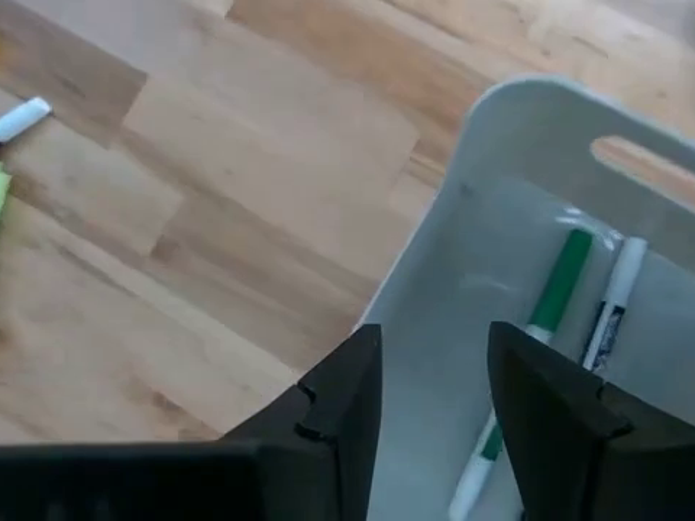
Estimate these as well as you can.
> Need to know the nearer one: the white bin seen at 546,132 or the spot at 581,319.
The white bin seen at 546,132.
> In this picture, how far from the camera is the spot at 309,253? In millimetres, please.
226 millimetres.
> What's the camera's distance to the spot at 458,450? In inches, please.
8.0 inches.
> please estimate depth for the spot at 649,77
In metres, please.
0.203 metres.
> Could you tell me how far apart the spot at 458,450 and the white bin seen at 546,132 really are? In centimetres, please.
13.9 centimetres.
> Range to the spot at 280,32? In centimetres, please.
23.7 centimetres.
